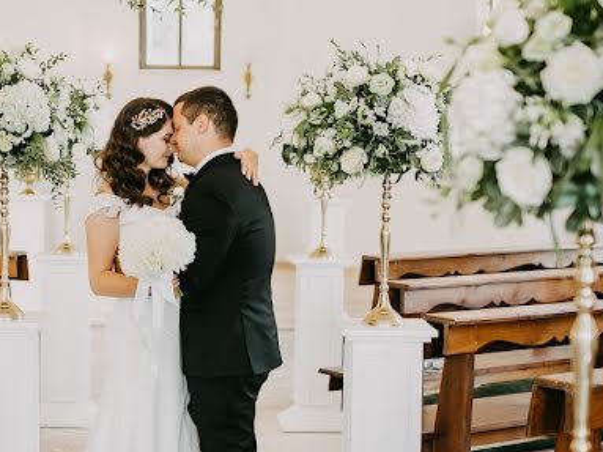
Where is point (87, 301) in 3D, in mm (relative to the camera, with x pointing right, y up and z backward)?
(-1235, -438, -6525)

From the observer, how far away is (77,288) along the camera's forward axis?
649cm

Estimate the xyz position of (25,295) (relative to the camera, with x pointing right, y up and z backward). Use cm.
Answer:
(-219, -55, -893)

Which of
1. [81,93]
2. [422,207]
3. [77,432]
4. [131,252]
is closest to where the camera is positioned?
[131,252]

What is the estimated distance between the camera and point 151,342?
3.82 meters

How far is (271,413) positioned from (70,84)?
9.12ft

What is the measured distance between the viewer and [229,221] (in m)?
3.68

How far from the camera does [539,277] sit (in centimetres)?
553

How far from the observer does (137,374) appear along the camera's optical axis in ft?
12.7

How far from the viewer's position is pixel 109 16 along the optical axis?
42.4 feet

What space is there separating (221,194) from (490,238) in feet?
24.3

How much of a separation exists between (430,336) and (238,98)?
945 cm

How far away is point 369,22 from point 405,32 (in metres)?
0.48

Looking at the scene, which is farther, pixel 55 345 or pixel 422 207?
pixel 422 207

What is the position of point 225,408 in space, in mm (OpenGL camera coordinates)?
(-256, -613, -3850)

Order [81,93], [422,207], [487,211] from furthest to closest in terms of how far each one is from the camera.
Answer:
[422,207] > [81,93] > [487,211]

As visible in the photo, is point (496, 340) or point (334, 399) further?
point (334, 399)

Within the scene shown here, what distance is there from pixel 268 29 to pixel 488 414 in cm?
905

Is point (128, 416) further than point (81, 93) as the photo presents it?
No

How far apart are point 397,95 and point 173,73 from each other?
28.2 feet

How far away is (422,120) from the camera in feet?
15.8

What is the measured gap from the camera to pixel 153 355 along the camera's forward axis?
3831mm

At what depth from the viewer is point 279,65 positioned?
13.2 meters
